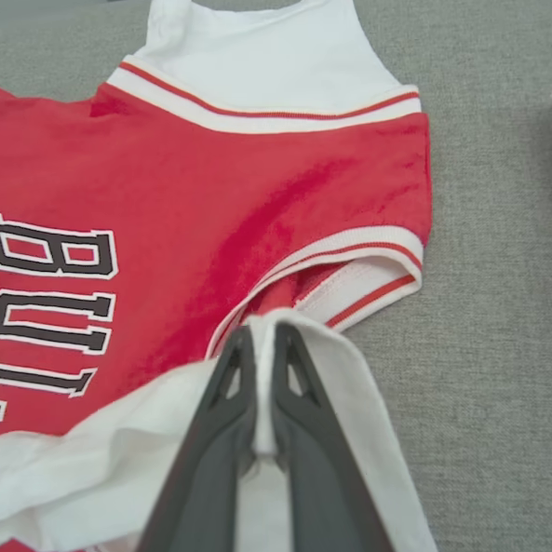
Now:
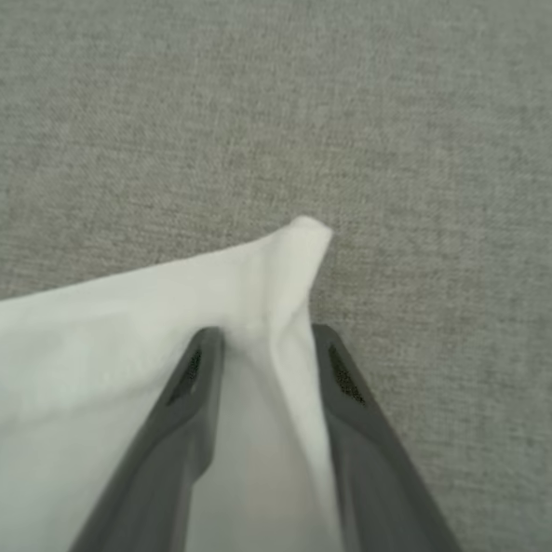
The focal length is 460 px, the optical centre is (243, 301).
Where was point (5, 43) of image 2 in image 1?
[138, 14]
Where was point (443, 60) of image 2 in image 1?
out of view
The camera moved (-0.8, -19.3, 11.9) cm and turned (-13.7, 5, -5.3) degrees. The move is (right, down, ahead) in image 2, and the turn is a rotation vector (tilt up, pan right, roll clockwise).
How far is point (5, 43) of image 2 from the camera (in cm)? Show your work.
Match in image 1: (138, 14)
Lens distortion: too large to triangulate
Estimated depth ≈ 12.1 cm
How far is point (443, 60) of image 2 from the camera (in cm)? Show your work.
Match in image 1: out of view, so can't triangulate
Estimated depth ≈ 11.4 cm
